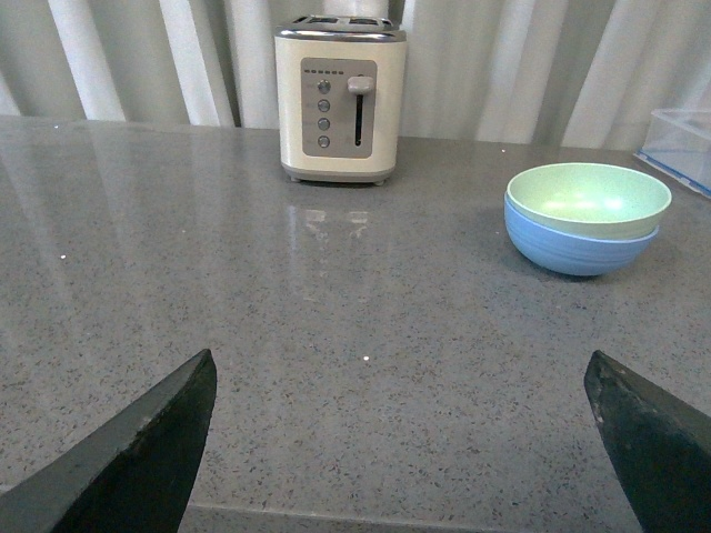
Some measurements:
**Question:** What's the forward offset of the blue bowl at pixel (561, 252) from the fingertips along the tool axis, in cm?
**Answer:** Approximately 26 cm.

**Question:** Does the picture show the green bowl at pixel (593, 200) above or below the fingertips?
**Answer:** Above.

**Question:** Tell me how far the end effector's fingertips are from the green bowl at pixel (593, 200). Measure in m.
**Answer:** 0.44 m.

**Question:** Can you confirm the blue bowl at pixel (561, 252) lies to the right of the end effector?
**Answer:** Yes

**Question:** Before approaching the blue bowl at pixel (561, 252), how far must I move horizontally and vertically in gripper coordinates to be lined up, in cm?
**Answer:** Right: 17 cm / down: 10 cm.

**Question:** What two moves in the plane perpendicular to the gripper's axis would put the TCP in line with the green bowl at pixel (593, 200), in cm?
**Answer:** Right: 24 cm / down: 9 cm.

